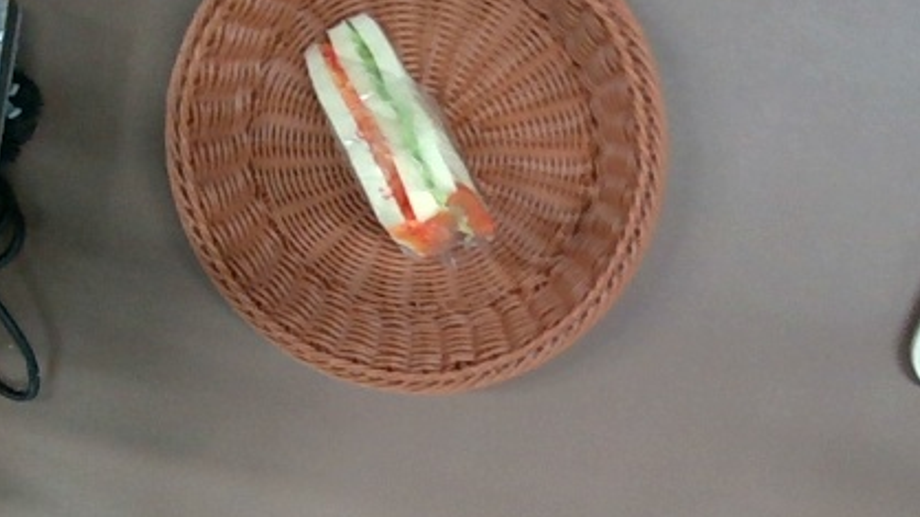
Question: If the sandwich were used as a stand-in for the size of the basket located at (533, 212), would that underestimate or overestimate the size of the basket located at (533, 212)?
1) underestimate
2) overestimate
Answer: 1

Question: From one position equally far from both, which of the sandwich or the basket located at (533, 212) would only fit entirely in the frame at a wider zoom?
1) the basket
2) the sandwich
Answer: 1

